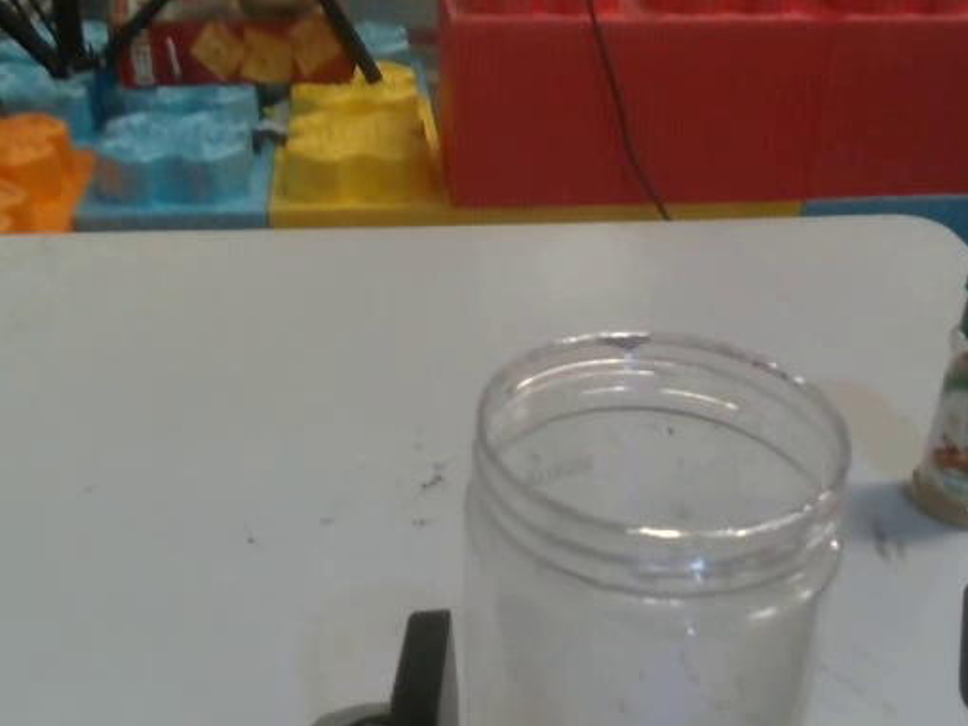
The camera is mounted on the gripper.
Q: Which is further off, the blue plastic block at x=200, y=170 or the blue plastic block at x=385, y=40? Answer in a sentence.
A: In terms of distance to the camera, between the blue plastic block at x=200, y=170 and the blue plastic block at x=385, y=40 the larger belongs to the blue plastic block at x=385, y=40.
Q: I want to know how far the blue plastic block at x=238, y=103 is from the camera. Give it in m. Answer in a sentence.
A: The distance between the lens and the blue plastic block at x=238, y=103 is 1.017 m.
